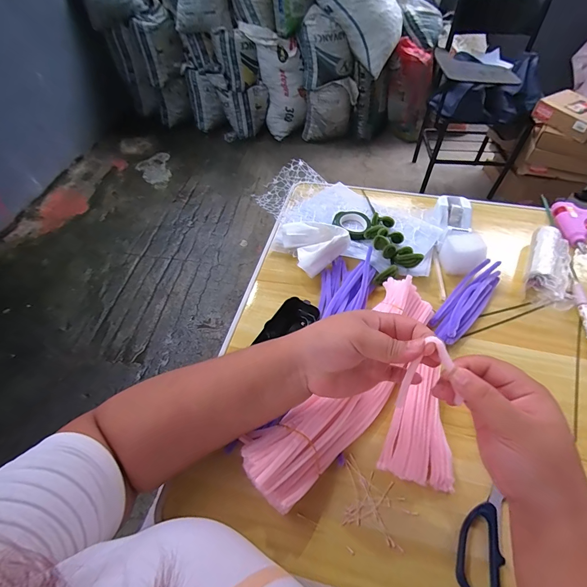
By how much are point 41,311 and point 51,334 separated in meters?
0.11

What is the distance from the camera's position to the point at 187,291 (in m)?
1.44

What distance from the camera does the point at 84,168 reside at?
1.90m

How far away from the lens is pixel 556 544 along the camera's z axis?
21.9cm

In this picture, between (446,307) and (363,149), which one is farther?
(363,149)

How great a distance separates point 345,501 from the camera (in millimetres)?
309

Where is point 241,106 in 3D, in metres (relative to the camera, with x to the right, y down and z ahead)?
(-0.330, -1.199, 2.051)

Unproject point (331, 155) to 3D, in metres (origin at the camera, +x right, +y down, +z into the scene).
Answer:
(0.244, -0.881, 2.055)

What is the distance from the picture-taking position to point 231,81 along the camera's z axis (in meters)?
1.96

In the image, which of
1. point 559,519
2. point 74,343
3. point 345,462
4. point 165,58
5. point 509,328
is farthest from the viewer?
point 165,58

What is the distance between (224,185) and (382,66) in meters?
1.13

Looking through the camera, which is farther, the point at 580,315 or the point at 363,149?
the point at 363,149

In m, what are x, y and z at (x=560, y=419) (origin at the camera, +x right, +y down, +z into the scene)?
(0.190, 0.090, 0.229)

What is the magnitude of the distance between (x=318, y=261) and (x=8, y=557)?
40.1 centimetres

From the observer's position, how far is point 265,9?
1.75 meters

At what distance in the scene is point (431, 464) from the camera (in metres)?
0.31

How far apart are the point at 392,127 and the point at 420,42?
0.45 meters

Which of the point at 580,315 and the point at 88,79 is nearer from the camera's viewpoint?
the point at 580,315

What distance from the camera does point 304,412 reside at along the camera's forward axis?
31.9cm

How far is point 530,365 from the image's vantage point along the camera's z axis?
0.39m

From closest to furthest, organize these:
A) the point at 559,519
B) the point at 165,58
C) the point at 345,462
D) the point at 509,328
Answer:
1. the point at 559,519
2. the point at 345,462
3. the point at 509,328
4. the point at 165,58

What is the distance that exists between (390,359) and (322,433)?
110mm

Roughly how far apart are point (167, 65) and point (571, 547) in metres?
2.48
